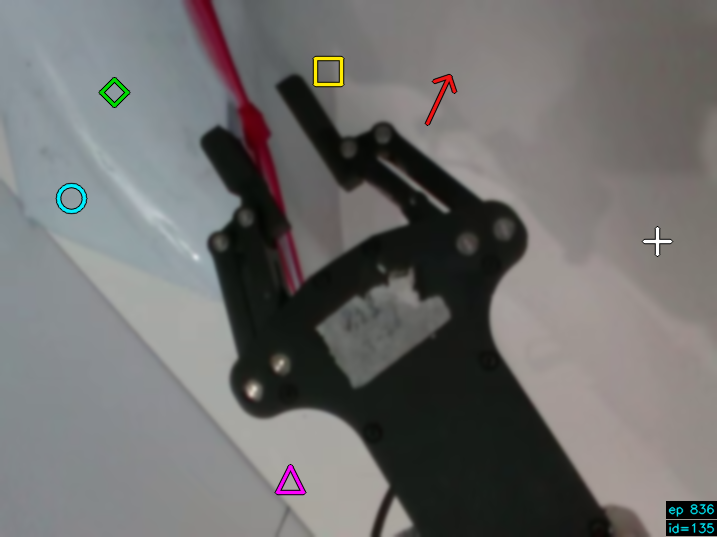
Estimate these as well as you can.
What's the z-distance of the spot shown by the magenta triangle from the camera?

0.524 m

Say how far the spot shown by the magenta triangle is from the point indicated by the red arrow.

0.354 m

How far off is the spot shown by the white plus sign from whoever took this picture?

0.284 m

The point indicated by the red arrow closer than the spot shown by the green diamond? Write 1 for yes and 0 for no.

1

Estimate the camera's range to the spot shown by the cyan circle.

0.442 m

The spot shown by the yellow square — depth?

0.303 m

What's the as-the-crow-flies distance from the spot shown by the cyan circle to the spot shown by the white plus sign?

0.347 m

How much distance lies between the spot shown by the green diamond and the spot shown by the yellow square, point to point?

0.139 m

